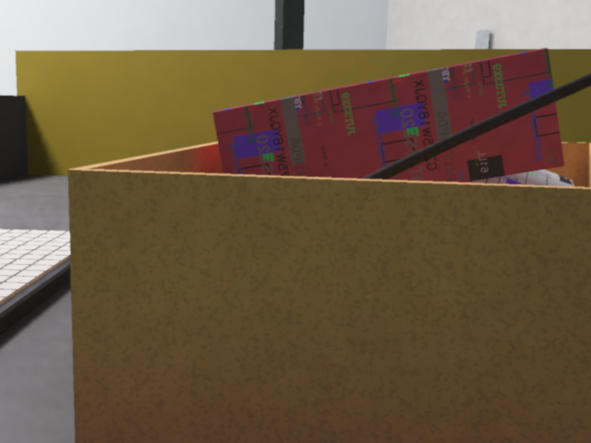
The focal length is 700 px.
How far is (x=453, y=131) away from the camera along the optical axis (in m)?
0.413

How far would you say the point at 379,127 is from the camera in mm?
417

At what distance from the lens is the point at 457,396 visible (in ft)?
0.863

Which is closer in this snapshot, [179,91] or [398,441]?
[398,441]

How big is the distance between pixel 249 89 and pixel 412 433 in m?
1.074

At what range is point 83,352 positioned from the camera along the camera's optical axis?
11.08 inches

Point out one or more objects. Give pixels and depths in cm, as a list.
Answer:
- box (401, 125): 41.6 cm

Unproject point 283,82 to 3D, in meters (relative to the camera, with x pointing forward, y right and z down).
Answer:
(1.269, -0.021, -0.253)

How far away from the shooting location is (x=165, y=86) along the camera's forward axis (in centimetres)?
131.6

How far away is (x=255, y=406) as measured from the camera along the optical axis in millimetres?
275

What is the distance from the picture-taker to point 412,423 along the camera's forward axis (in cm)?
26.7

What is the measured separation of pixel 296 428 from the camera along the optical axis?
0.274 metres

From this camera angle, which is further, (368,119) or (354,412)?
(368,119)

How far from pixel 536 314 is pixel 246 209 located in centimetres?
11.2

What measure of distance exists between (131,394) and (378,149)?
0.213 meters

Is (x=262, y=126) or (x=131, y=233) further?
(x=262, y=126)

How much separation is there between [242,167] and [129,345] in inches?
6.91

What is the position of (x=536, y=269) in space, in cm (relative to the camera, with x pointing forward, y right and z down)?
(25.2, 8.5, 1.7)
